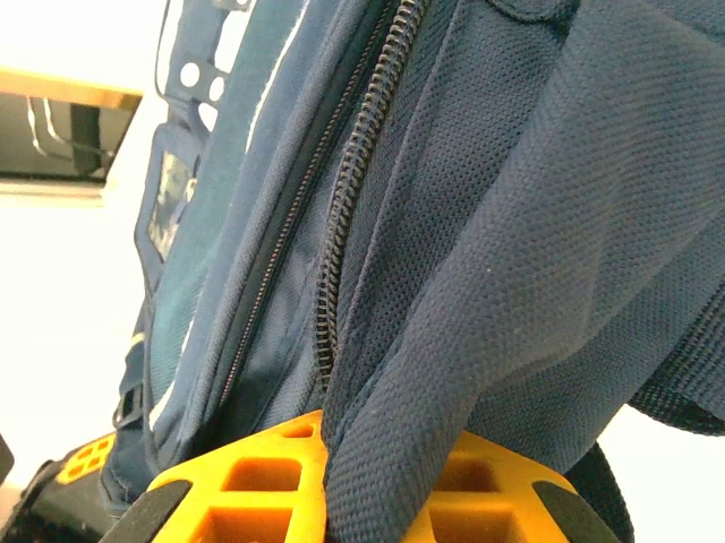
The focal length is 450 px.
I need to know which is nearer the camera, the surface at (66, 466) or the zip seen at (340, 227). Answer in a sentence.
Between the surface at (66, 466) and the zip seen at (340, 227), the one more in the foreground is the zip seen at (340, 227).
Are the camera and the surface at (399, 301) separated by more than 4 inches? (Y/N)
N.
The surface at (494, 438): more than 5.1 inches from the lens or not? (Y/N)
N.
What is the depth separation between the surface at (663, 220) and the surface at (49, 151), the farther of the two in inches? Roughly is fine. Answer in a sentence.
The front-to-back separation from the surface at (663, 220) back to the surface at (49, 151) is 99 inches.
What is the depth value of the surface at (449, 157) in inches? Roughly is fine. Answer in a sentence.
Along the camera's viewing axis, the surface at (449, 157) is 3 inches out.
